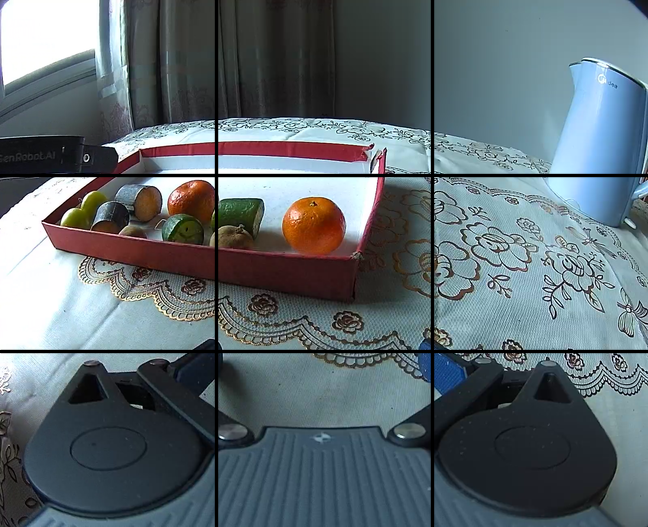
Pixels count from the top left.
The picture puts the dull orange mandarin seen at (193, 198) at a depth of 23.0 cm.
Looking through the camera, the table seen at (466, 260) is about 21.7 cm away.
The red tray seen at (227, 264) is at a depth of 18.0 cm.
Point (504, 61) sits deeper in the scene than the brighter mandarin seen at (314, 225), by 47.4 cm.
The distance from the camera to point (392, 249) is 22.7 cm.
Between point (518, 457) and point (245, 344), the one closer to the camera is point (518, 457).
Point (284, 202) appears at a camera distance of 27.9 cm.
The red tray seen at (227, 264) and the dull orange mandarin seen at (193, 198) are 8.9 cm apart.
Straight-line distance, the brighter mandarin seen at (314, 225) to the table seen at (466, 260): 12.1 cm.
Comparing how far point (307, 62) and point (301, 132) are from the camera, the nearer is point (301, 132).
